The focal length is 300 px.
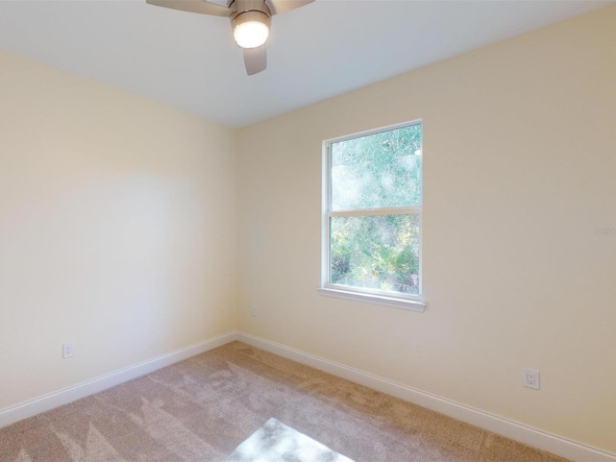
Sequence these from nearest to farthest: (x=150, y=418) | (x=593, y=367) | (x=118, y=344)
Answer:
(x=593, y=367)
(x=150, y=418)
(x=118, y=344)

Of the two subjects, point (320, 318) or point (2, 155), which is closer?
point (2, 155)

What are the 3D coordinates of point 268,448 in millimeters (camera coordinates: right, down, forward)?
(-242, 1312, 1819)

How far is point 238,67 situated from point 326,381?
8.73ft

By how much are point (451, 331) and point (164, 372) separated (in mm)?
2488

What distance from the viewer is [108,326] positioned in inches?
99.0

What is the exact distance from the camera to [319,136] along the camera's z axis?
9.45 ft

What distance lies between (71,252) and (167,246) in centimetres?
79

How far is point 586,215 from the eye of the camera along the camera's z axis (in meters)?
1.75

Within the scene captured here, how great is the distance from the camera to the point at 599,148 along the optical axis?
1.72 meters

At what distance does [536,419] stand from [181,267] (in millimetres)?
3034

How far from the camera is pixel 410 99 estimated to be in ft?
7.74

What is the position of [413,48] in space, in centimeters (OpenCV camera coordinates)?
(70, -123, 206)

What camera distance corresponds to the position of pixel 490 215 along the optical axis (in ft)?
6.68

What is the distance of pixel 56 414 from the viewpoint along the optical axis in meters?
2.10

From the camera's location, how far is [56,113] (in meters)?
2.22

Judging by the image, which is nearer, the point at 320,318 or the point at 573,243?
the point at 573,243

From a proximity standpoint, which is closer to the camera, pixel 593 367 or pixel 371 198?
pixel 593 367

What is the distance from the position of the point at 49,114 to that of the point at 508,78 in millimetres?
3201

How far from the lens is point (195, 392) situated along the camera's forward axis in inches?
95.7

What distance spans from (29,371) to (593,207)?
376cm

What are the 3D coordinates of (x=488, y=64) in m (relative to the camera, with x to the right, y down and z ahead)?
(1.19, -1.10, 2.04)

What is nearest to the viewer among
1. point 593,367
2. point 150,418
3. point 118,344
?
point 593,367
